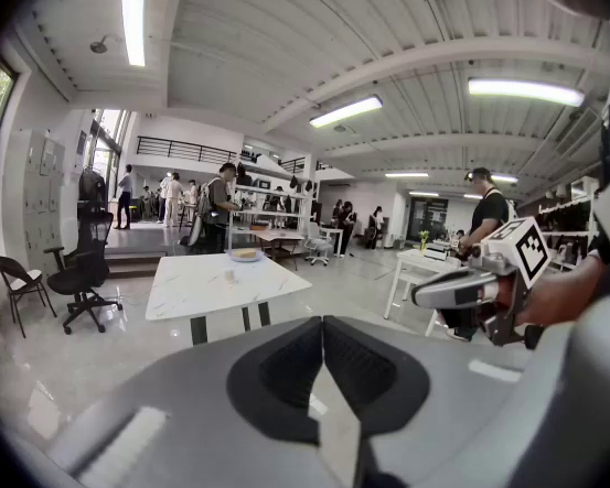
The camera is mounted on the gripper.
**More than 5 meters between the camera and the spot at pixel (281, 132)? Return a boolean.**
false

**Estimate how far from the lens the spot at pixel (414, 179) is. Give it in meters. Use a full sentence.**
Seen from the camera, the spot at pixel (414, 179) lies at a depth of 4.99 meters.

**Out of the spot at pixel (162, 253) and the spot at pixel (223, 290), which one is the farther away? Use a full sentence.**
Measured from the camera, the farther of the spot at pixel (162, 253) and the spot at pixel (223, 290) is the spot at pixel (162, 253).

